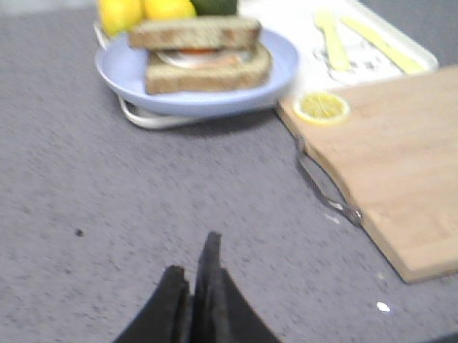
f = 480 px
Measured across, the sandwich comes to 8.0cm.
The overall length of the sandwich works out to 13.7cm.
From the pale blue plate at pixel <121, 64> to the white tray at pixel <283, 11> it is 29.4cm.
